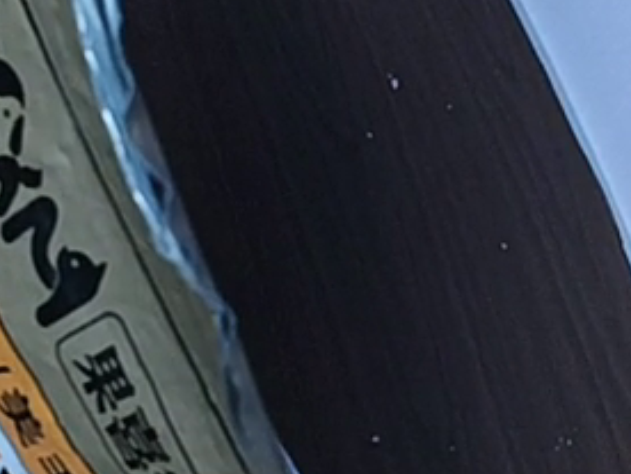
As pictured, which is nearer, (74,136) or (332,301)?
(74,136)

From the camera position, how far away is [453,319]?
1.607 feet

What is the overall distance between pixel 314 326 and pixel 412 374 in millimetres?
69

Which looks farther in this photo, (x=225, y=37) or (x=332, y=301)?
(x=225, y=37)

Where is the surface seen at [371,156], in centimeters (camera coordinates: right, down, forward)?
(3.7, -5.3, 50.8)

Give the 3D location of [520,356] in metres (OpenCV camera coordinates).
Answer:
(0.137, 0.080, 0.505)

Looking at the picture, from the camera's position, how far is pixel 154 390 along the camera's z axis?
97mm

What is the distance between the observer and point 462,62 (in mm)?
593

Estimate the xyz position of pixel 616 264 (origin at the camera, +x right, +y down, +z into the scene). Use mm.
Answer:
(241, 23, 592)

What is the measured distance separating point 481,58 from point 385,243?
0.695ft

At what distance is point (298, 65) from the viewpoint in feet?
1.671

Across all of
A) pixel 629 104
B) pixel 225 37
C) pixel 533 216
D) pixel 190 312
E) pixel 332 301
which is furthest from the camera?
pixel 629 104

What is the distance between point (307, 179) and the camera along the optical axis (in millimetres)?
477

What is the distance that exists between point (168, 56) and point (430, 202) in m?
0.197

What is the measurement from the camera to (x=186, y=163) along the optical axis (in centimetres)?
44.0

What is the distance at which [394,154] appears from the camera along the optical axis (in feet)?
1.704

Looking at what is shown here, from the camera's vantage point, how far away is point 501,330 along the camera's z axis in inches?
19.89

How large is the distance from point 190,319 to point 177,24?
416 millimetres

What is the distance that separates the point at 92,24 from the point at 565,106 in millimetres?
616

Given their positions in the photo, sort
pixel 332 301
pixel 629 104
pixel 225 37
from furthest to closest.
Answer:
pixel 629 104, pixel 225 37, pixel 332 301

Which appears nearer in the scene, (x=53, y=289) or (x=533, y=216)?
(x=53, y=289)

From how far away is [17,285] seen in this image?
10.9 centimetres
